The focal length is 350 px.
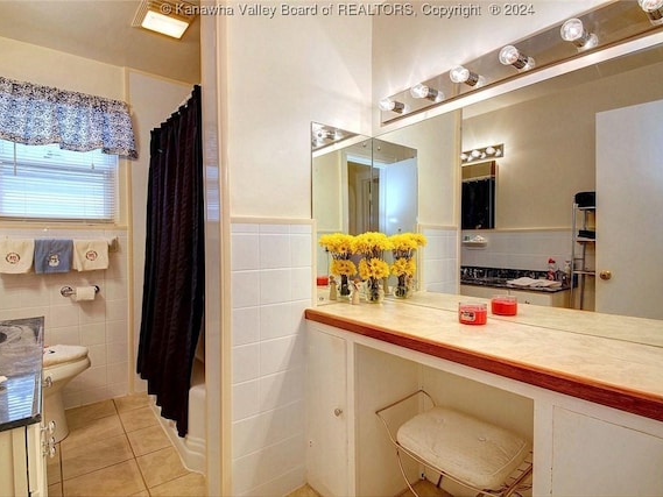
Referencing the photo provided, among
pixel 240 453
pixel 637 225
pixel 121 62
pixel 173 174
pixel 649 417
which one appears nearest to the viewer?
pixel 649 417

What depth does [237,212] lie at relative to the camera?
1418 mm

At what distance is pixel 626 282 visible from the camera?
1.09 meters

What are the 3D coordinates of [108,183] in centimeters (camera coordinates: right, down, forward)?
(-161, -47, 260)

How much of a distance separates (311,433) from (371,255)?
0.88 m

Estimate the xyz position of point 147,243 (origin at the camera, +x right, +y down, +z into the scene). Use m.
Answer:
(-1.29, -0.03, 2.51)

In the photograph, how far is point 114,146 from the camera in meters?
2.52

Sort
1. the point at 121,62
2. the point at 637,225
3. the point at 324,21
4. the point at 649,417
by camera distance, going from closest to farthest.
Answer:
1. the point at 649,417
2. the point at 637,225
3. the point at 324,21
4. the point at 121,62

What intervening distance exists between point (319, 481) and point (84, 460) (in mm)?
1307

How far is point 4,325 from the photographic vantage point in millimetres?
1554

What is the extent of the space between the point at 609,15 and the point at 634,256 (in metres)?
0.77

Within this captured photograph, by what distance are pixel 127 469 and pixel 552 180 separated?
2.38 m

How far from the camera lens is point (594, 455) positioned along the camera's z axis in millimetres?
731

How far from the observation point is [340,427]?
1.41 metres

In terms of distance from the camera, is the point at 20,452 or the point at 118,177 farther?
the point at 118,177

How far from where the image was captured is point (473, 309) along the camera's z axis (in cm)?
125

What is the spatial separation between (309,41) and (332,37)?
0.53 feet

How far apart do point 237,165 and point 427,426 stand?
4.05 feet

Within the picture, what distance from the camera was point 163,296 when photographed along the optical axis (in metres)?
2.11

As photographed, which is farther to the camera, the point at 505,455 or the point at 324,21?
the point at 324,21

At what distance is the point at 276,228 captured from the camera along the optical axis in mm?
1516

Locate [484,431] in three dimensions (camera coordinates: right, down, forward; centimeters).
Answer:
(54, 65, 120)
